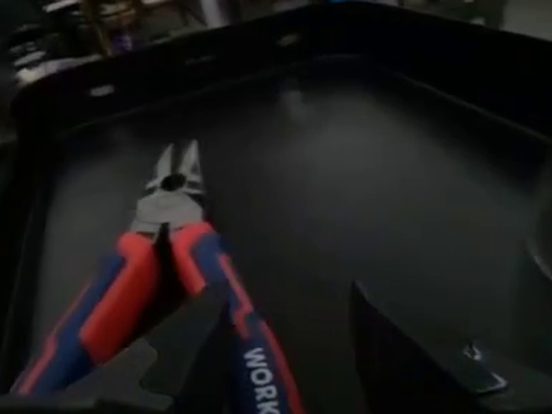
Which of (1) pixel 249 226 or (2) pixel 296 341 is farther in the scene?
(1) pixel 249 226

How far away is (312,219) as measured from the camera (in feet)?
0.743

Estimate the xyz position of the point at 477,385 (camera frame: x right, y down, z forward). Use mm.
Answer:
(26, 23, 62)

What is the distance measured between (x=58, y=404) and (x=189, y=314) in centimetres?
5.1

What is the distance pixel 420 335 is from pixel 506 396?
0.019 m

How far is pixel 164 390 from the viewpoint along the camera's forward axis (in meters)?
0.058

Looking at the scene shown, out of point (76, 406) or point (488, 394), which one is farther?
point (488, 394)

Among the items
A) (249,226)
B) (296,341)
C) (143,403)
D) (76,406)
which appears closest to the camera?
(76,406)

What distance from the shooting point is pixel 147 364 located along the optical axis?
0.064m

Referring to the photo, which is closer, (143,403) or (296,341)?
(143,403)

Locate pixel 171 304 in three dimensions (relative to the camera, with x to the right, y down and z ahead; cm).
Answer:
(-4.0, 3.7, 17.5)

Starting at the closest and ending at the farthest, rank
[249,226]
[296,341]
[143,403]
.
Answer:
[143,403], [296,341], [249,226]

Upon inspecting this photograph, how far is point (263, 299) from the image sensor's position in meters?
0.187

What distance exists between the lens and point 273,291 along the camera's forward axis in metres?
0.191

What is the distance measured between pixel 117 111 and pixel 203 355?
0.325 meters

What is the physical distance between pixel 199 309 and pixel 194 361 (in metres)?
0.020

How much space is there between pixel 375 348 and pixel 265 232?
0.137 metres

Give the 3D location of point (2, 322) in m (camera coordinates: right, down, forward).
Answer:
(-0.116, 0.049, 0.188)

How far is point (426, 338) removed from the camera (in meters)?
0.076

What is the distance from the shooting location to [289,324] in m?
0.176

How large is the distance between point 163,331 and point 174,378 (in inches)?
0.63

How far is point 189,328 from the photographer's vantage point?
7.7 cm

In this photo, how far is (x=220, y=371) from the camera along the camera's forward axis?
87 mm
